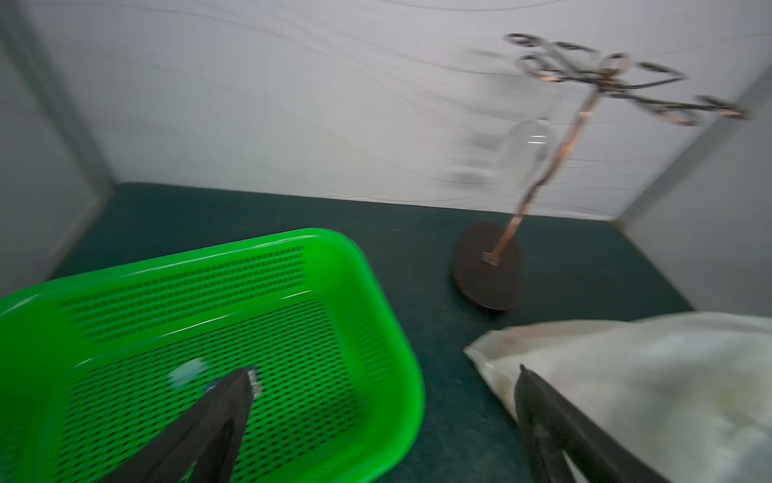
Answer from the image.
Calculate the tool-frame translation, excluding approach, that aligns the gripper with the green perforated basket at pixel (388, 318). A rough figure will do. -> 8 millimeters right / 123 millimeters down.
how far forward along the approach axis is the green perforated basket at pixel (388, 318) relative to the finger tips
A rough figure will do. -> 162 millimeters forward.
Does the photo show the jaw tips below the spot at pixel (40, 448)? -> No.
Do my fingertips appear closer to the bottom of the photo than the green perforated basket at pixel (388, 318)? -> Yes.
